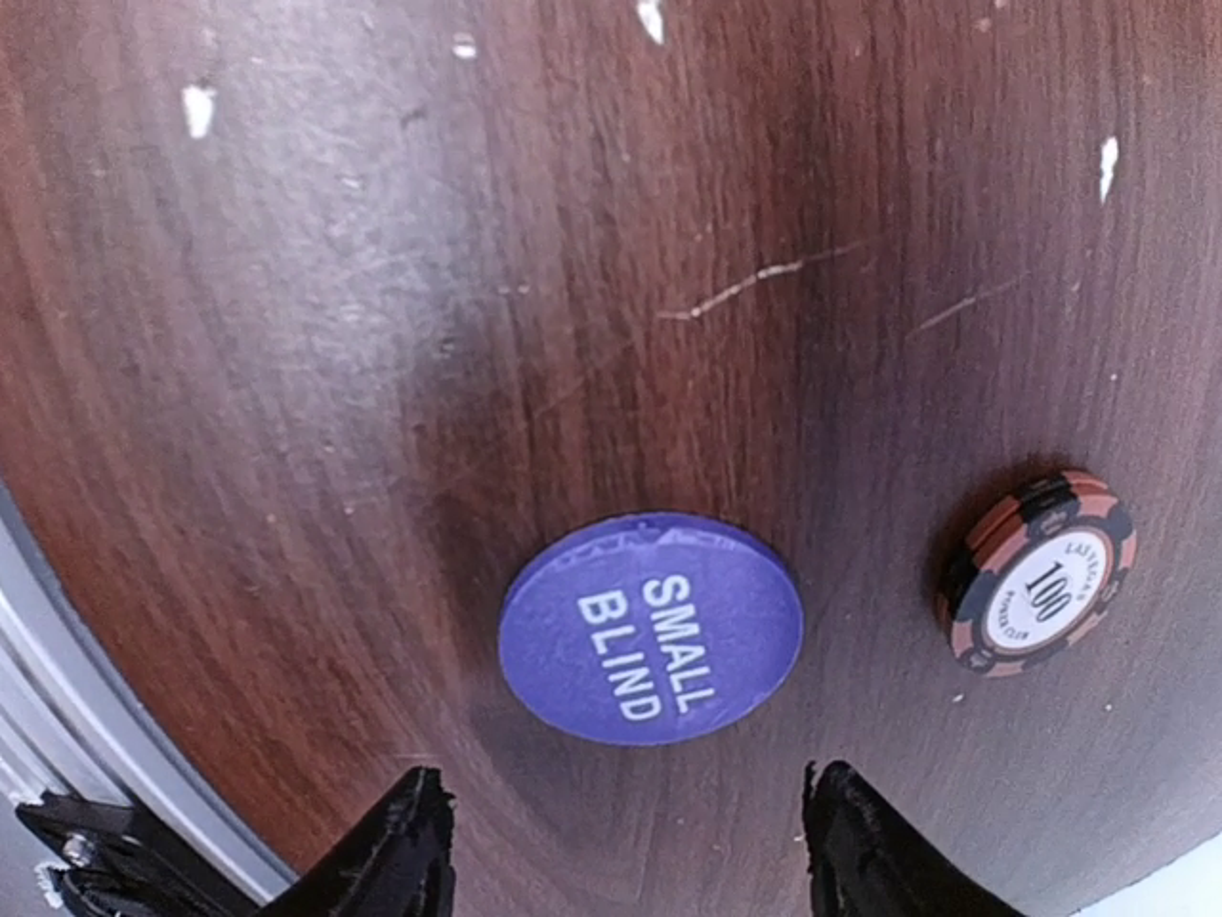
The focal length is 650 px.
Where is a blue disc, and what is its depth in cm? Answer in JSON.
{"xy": [652, 625], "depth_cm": 9.3}
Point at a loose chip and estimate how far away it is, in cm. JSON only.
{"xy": [1037, 575], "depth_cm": 9.0}
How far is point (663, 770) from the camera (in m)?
0.116
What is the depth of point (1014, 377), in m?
0.080
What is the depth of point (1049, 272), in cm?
7.3
